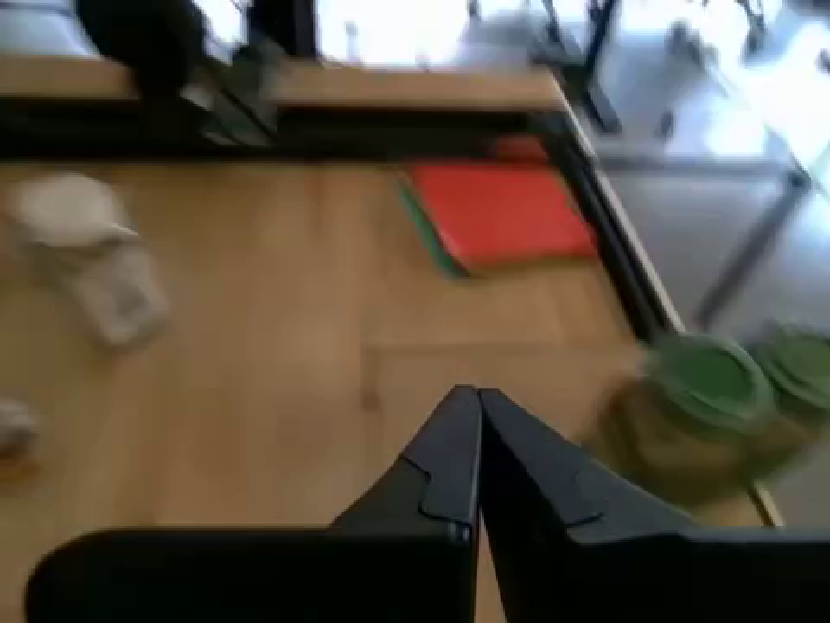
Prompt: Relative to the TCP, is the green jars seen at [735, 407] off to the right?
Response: Yep

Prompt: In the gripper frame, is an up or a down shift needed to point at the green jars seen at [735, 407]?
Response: Down

